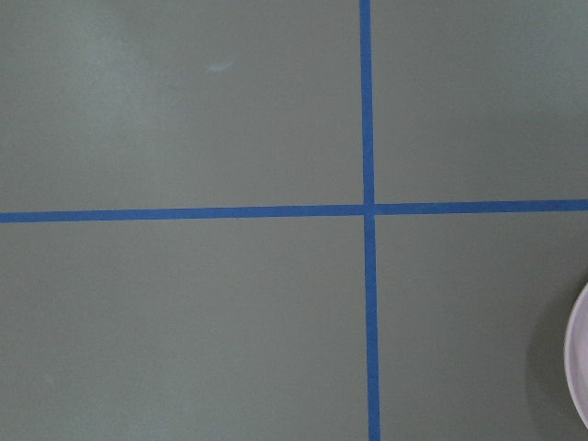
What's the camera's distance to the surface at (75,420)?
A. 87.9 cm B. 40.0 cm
B.
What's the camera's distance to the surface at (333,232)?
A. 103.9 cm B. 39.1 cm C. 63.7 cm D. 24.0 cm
B.
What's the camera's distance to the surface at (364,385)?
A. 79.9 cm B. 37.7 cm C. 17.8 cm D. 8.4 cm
B.
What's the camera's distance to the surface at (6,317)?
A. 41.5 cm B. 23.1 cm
A.
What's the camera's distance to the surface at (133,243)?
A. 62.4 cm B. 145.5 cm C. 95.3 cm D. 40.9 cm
D.
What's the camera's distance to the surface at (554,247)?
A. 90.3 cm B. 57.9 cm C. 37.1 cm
C.
